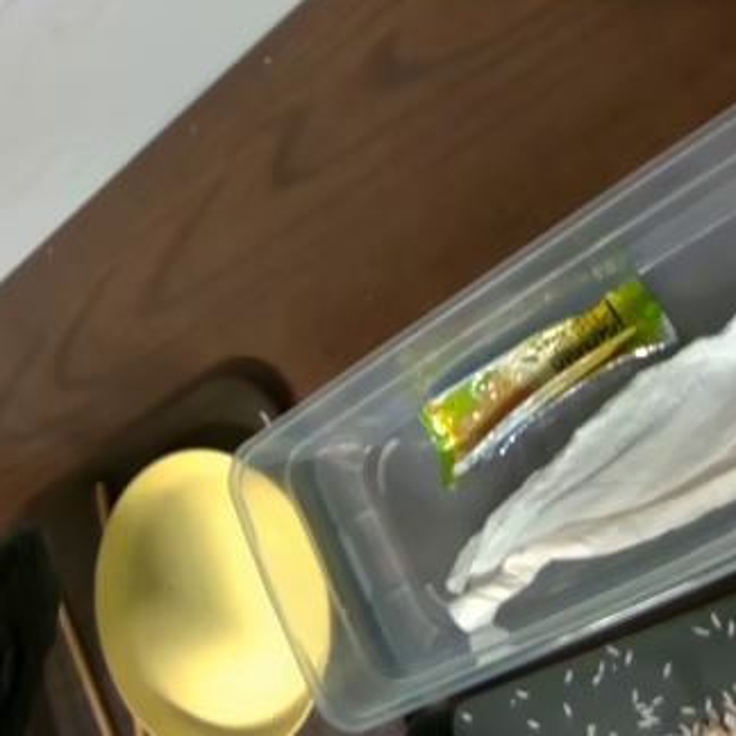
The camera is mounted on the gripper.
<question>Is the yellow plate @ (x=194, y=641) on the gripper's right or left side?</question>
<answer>left</answer>
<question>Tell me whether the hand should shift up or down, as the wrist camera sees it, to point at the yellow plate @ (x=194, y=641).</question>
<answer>down</answer>
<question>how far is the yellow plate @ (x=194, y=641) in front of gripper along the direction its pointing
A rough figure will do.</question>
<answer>approximately 27 cm</answer>
